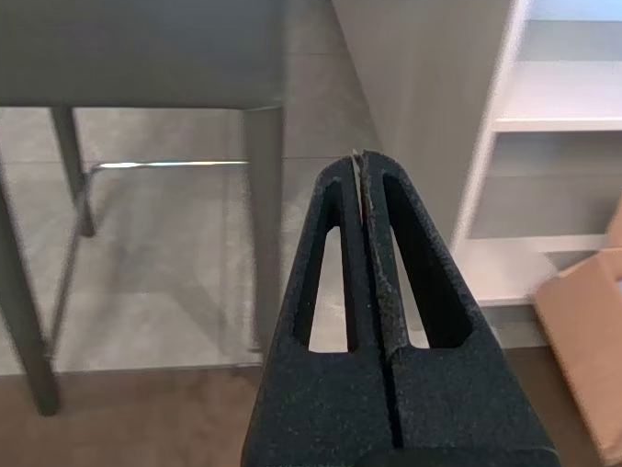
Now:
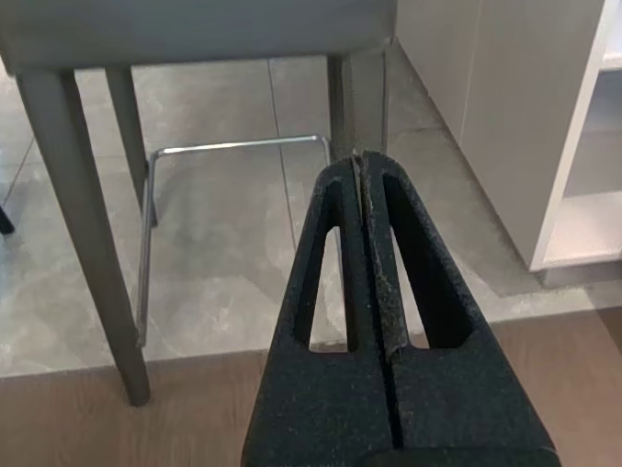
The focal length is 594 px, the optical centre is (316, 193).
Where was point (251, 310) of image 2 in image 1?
[171, 327]
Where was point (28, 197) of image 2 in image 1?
out of view
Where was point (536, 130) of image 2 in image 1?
[445, 179]
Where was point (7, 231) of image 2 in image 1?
out of view
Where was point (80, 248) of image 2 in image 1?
out of view
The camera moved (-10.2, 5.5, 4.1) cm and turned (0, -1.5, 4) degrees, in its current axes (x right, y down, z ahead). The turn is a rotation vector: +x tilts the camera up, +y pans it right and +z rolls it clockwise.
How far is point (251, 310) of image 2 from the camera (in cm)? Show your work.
Match in image 1: (171, 327)
Lens distortion: small
Without the rotation = (171, 327) rotated by (0, 1.5, -4) degrees = (197, 335)
Shift in x = 197 - 251 = -54 px
Pixels from centre = 197 - 316 = -119 px
Depth = (focal length * move right - pixels from centre * move ahead) / shift = (594 * (-10.2) - (-119) * 4.1) / (-54) = (-6058.8 - (-487.9)) / (-54) = -5570.9 / (-54) = 103.2 cm
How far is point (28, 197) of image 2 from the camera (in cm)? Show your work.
Match in image 1: out of view, so can't triangulate
Depth by eye ~ 130.6 cm
